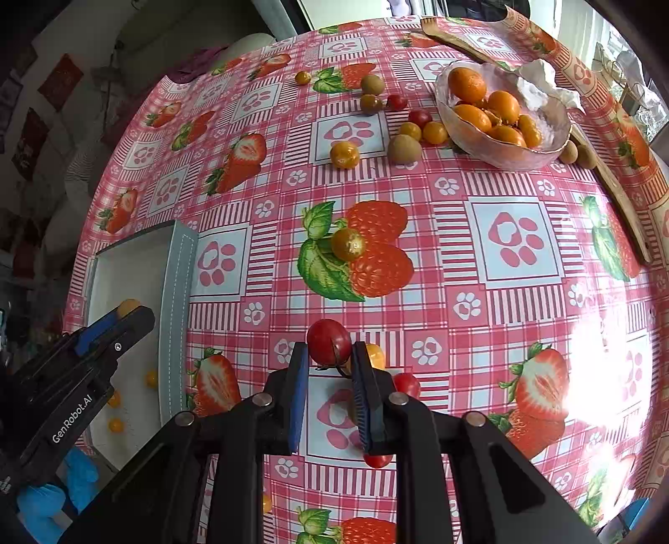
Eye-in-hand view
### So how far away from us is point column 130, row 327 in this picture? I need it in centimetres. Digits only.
12.7

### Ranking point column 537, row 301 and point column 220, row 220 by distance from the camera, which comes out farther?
point column 220, row 220

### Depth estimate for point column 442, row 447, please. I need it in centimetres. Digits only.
6.2

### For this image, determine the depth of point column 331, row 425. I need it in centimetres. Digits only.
15.7

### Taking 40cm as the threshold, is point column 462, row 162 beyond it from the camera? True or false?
false

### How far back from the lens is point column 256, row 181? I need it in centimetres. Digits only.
23.2

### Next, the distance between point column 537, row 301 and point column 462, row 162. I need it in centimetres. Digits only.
12.6

